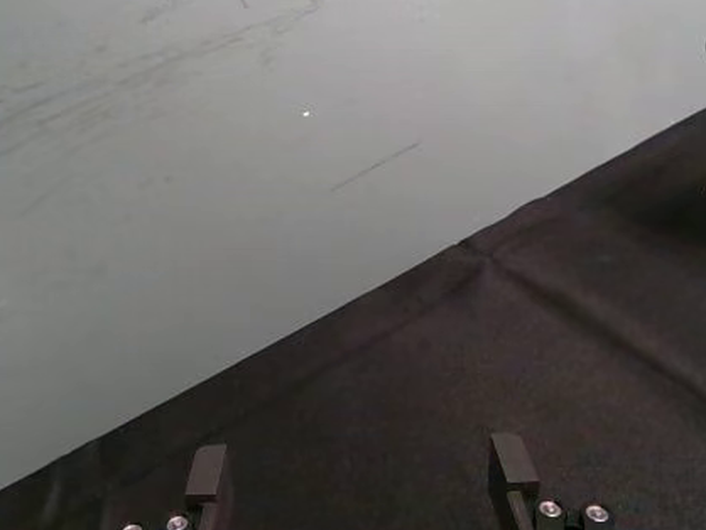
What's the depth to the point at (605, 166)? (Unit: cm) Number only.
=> 45.9
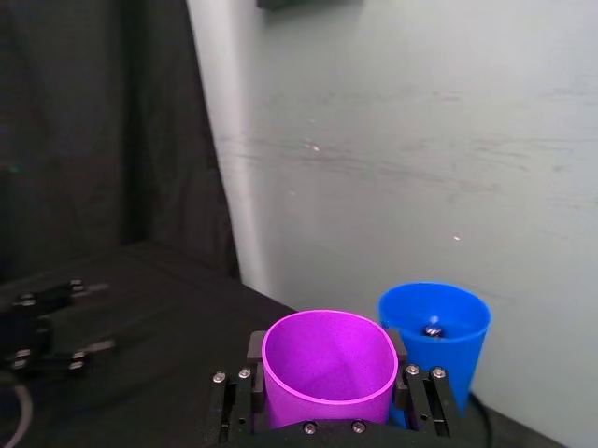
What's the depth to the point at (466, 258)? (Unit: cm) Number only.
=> 63.8
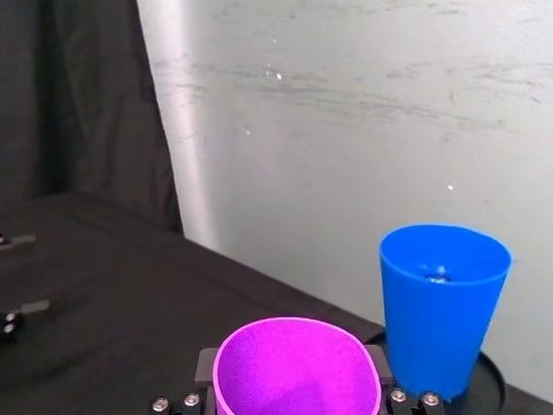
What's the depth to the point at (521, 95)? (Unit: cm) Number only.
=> 56.8
